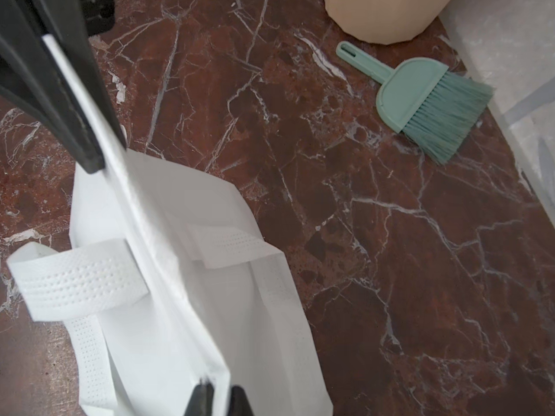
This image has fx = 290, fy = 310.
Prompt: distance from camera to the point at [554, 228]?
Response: roughly 15.8 in

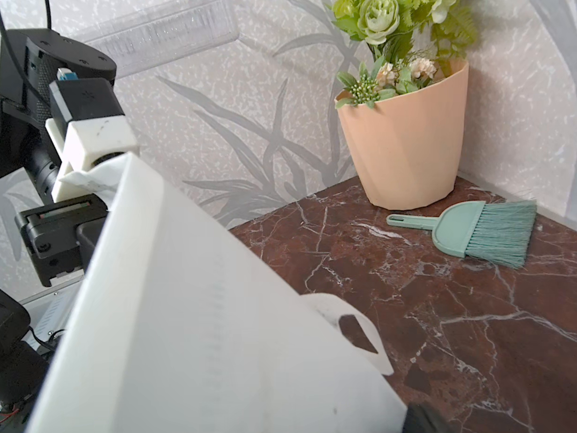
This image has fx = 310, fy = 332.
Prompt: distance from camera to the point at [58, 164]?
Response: roughly 10.5 in

